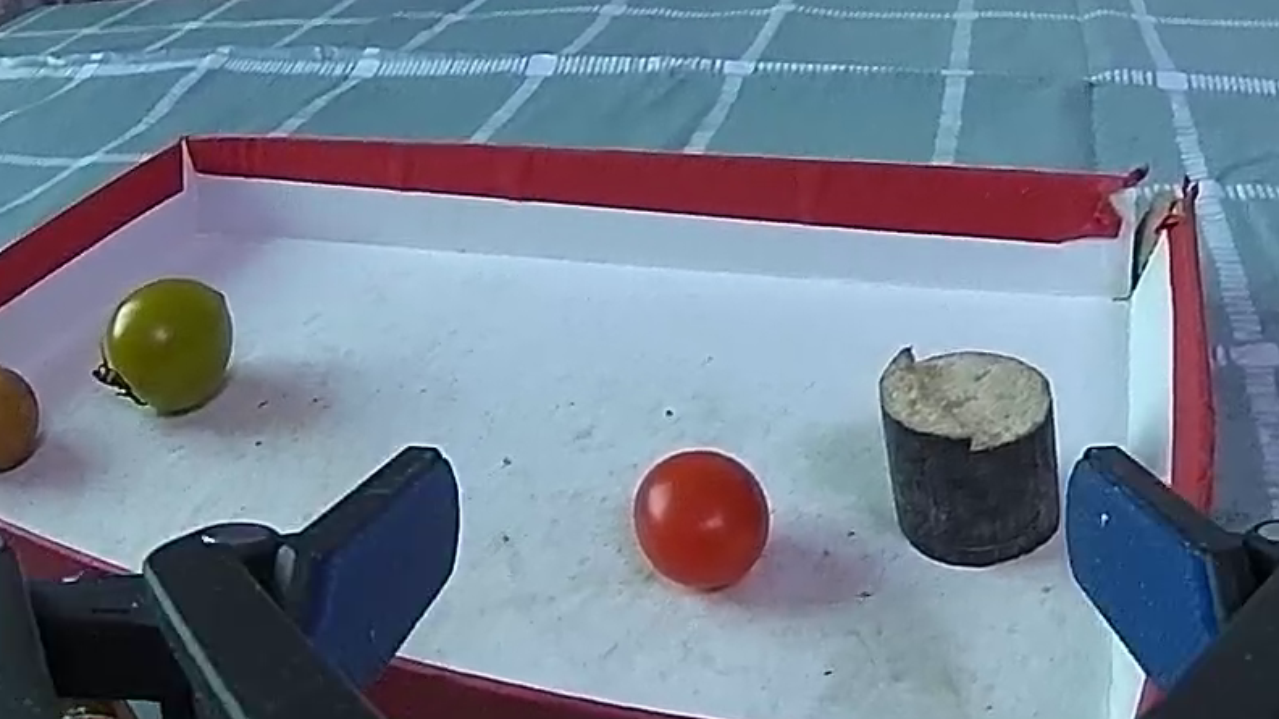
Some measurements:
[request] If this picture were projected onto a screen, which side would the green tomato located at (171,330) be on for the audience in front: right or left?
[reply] left
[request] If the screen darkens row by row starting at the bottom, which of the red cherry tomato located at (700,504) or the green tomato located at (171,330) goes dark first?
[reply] the red cherry tomato
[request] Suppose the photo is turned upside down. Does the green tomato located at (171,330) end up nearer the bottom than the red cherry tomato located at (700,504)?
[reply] yes
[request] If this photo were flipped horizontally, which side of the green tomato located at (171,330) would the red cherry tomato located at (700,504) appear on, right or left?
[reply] left
